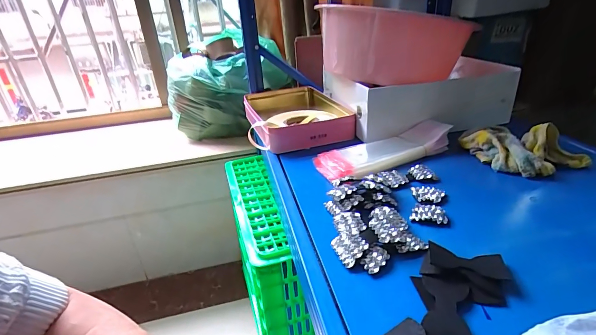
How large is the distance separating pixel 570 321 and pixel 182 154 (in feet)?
3.58

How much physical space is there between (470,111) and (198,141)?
0.83 metres

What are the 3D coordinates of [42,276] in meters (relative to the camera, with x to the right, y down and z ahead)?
(-0.212, 0.090, 0.276)

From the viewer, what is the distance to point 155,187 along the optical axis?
108.1 cm

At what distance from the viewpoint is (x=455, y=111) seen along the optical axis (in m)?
0.72

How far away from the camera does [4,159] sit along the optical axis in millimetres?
1282

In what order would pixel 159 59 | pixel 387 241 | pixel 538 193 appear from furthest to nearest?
pixel 159 59, pixel 538 193, pixel 387 241

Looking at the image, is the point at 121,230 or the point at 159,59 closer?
the point at 121,230

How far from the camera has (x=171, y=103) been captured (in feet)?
3.64

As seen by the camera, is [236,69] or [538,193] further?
[236,69]

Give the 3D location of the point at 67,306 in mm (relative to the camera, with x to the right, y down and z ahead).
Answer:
(-186, 112, 269)

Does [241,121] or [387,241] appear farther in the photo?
[241,121]

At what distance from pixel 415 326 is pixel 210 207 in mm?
946

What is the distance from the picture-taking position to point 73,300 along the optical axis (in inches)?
11.01

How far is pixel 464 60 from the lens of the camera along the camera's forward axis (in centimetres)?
86.7

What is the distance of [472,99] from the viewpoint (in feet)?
2.25

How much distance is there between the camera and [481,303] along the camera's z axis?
0.34 m

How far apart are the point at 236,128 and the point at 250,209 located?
443 millimetres

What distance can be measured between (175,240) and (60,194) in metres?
0.40

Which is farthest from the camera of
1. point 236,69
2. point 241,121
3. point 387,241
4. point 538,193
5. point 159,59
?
point 159,59

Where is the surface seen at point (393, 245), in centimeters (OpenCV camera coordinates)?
(11.6, 9.5, 40.7)

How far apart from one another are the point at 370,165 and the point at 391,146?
0.258 feet

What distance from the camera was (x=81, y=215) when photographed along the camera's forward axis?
1.10 meters
